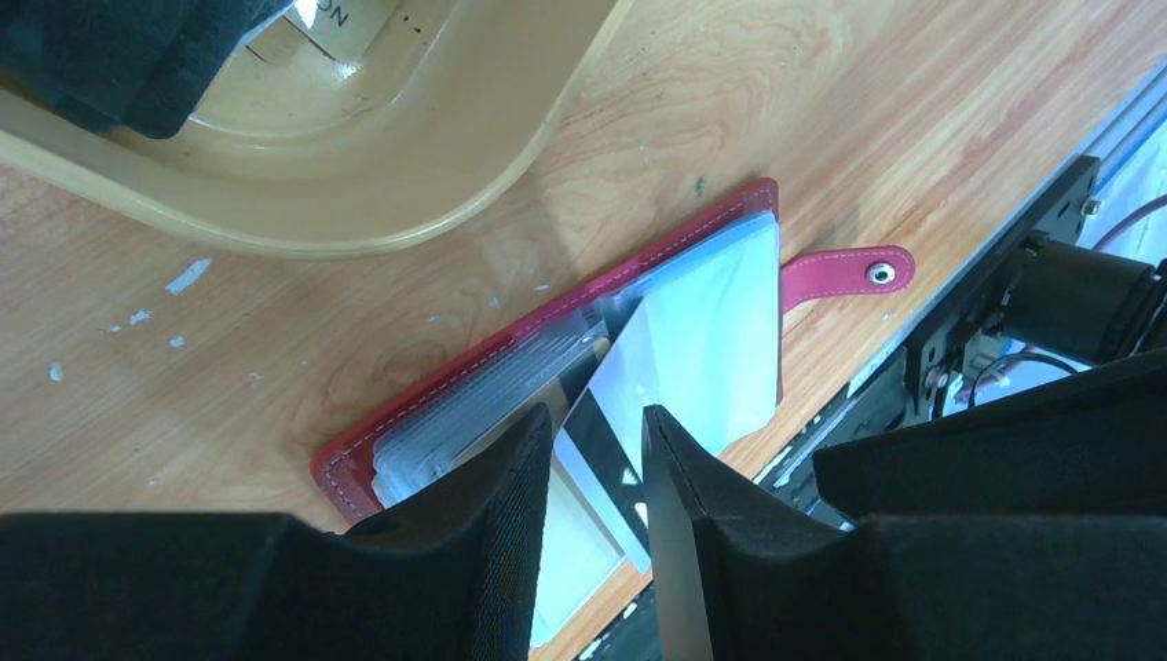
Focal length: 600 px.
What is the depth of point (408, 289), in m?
0.136
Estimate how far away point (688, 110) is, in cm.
16.6
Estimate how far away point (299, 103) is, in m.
0.106
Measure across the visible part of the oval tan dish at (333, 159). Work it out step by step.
True size ≈ 6.4 cm
Edge pixels: (50, 181), (569, 98)
Size in pixels = √((569 - 50)² + (181 - 98)²) = 526 px
